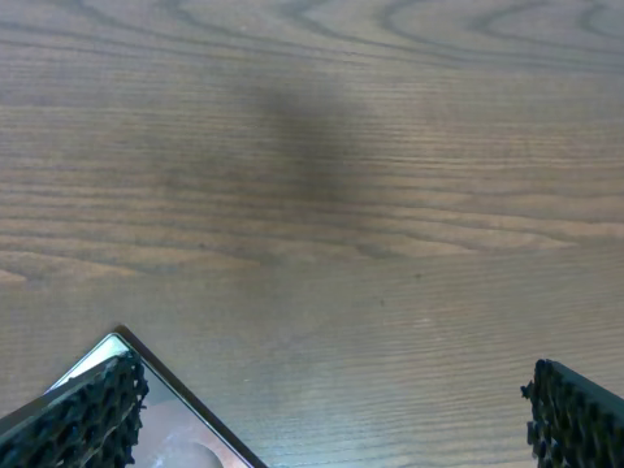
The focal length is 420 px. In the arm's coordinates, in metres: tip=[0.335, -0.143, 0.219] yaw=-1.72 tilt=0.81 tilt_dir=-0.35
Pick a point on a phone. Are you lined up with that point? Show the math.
Phone: pixel (185, 440)
Going straight down, the gripper lands at: (281, 382)
Gap right in the image ≈ -0.061 m
Gap up in the image ≈ -0.037 m
Image right, in the arm's axes = (cos(yaw), sin(yaw)) = (cos(-1.72), sin(-1.72)) = (-0.149, -0.989)
Image up, in the arm's axes = (-sin(yaw), cos(yaw)) = (0.989, -0.149)
Move = gap right * image right + gap up * image up = -0.061 * (-0.149, -0.989) + (-0.037) * (0.989, -0.149) = (-0.028, 0.066) m
Target = tip + move = (0.335, -0.143) + (-0.028, 0.066) = (0.307, -0.077) m
Distance to move = sqrt((-0.028)^2 + 0.066^2) = 0.072 m
Lined up (within 0.02 m)? 0.072 >= 0.02, so no
